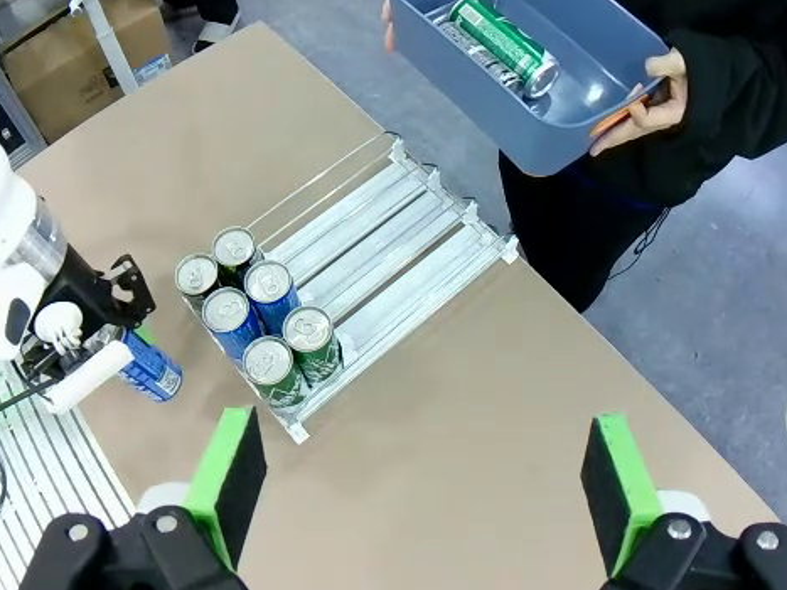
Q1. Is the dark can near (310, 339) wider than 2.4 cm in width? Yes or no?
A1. Yes

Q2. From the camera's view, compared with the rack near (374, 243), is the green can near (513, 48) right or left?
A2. Right

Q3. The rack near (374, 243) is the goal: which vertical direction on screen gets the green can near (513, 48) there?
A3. Down

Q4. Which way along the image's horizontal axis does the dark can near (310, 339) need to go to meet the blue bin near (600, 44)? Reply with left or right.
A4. Right

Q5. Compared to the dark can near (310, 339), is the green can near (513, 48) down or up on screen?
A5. Up

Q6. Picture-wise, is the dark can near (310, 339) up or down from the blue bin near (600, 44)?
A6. Down

